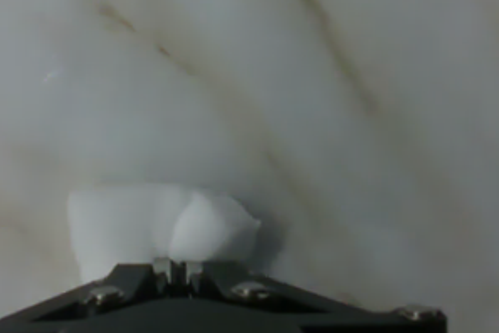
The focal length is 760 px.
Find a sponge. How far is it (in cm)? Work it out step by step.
Position in the image: (140, 222)
Endpoints: (70, 238), (247, 213)
Apparent size = √((247 − 70)² + (238 − 213)²) = 179 px
Actual size ≈ 6.3 cm
Depth = focal length × actual size ÷ apparent size = 760 × 6.3 ÷ 179 = 26.7 cm
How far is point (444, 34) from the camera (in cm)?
26.6
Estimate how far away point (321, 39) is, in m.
0.27
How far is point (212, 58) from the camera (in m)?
0.27
